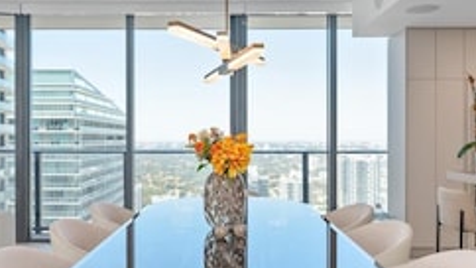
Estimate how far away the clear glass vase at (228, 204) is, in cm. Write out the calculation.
Opposite edges: (218, 174), (218, 235)
Real span ~ 26.4 cm
Span in pixels = 235 - 174 = 61 px
Focal length ~ 570 px
Distance = focal length * real span / span in pixels = 570 * 26.4 / 61 = 246.7 cm
